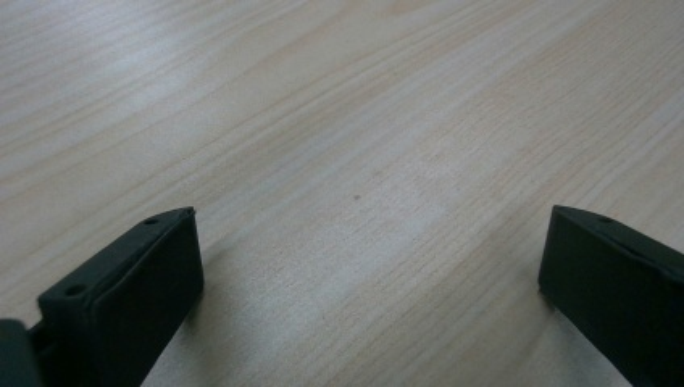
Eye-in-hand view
The estimated depth of point (152, 165) from the camera is 0.12 m.
Point (586, 66) has a depth from the camera of 0.14 m.
Point (679, 199) lies at roughly 0.12 m from the camera.
The estimated depth of point (166, 365) from the camera is 0.09 m.
The distance between the camera and point (20, 271) comes out to 0.10 m.
